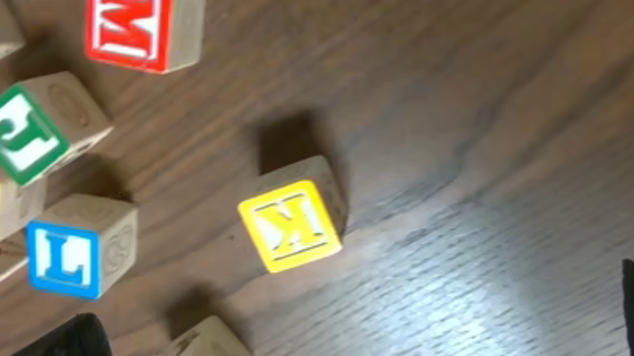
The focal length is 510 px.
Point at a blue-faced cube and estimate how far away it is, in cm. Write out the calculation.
Position in the image: (82, 235)
Edge pixels: (81, 196), (81, 296)
Apparent span = 296 − 196 = 100 px
Real span ≈ 4.2 cm
Depth = focal length × real span ÷ apparent span = 510 × 4.2 ÷ 100 = 21.4 cm
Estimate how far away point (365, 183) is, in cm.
21.1
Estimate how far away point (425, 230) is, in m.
0.215
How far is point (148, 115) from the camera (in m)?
0.212
